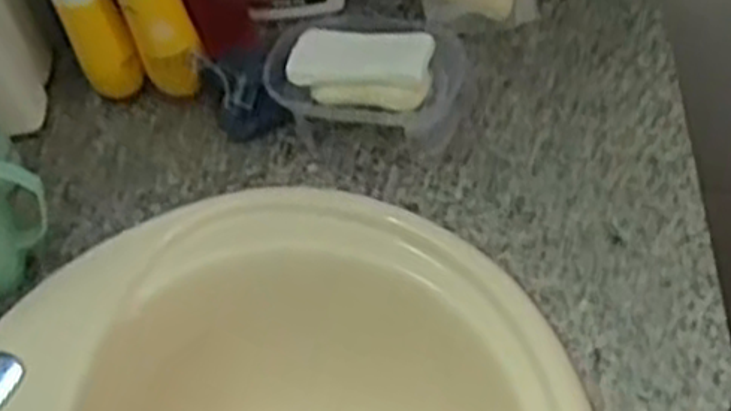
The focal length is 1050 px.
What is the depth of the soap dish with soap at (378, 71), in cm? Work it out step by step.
Endpoints: (267, 59), (462, 88)
Real size ≈ 15.6 cm
Size in the image = √((462 - 267)² + (88 - 59)²) = 197 px
Distance from the camera = focal length · real size / size in the image = 1050 · 15.6 / 197 = 83.1 cm
